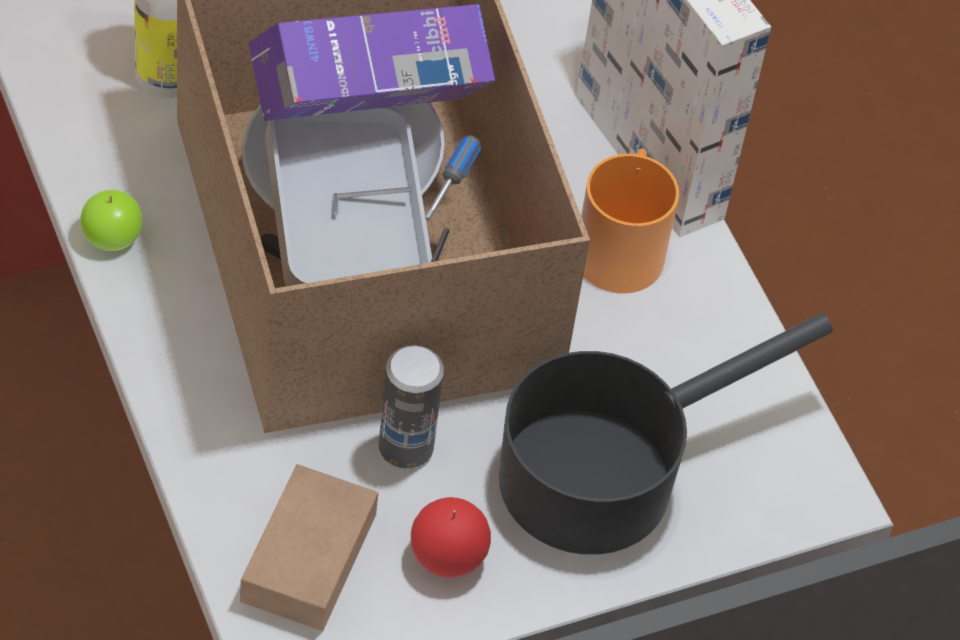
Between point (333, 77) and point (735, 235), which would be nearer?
point (333, 77)

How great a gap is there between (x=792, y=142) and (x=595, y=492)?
1230 mm

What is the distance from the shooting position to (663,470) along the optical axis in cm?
275.6

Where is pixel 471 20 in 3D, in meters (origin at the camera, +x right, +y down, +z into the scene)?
(-0.008, -0.287, 2.763)

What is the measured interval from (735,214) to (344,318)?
1.235m

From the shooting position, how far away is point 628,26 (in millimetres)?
2865

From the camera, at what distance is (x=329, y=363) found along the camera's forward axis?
2.684m

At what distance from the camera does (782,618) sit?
2.434 meters

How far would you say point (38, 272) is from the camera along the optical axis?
362.0 centimetres

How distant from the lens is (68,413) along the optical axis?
11.469 ft

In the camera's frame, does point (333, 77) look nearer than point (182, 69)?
Yes

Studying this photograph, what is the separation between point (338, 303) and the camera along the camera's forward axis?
261.2cm

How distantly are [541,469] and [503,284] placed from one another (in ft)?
0.652

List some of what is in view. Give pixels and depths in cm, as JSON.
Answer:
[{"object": "box", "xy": [309, 547], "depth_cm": 262.8}]

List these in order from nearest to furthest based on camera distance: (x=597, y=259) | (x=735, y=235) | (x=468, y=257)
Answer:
(x=468, y=257) < (x=597, y=259) < (x=735, y=235)

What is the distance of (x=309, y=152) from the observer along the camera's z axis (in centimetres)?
276.3

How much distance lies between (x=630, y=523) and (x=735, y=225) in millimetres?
1155

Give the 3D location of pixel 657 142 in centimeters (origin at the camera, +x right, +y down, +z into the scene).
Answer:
(17.9, -17.9, 290.0)
